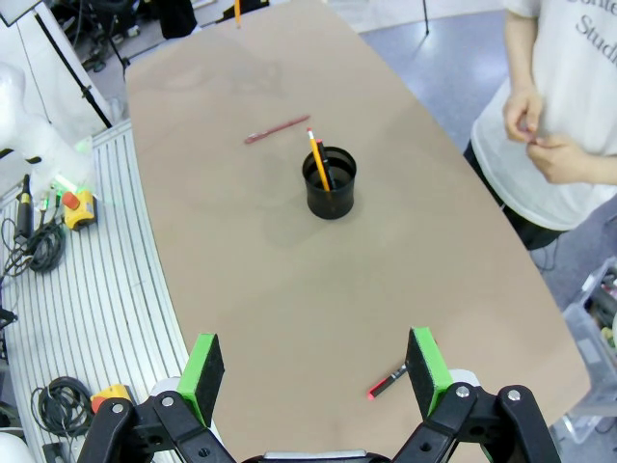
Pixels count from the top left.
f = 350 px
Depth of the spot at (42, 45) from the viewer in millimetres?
733 millimetres
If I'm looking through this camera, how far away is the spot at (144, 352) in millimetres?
662 millimetres
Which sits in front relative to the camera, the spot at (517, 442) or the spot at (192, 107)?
the spot at (517, 442)
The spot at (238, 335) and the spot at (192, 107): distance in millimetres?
513 millimetres
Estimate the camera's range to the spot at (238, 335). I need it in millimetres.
534 millimetres
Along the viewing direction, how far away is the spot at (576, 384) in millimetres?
448 millimetres
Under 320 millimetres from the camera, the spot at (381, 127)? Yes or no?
no
